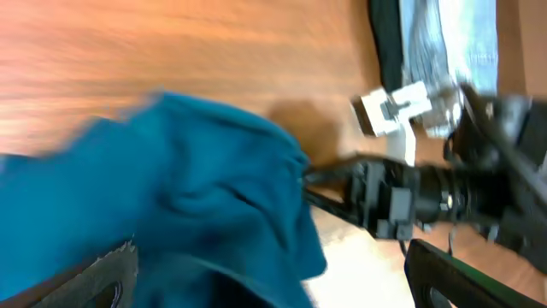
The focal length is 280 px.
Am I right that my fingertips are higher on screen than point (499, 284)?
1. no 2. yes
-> 2.
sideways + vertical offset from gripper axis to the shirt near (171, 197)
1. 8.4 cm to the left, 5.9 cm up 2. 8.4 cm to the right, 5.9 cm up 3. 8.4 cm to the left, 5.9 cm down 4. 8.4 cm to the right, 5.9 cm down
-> 3.
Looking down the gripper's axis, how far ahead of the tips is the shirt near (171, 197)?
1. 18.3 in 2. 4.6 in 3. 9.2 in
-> 2.
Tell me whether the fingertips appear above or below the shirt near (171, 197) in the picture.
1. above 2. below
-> 2.
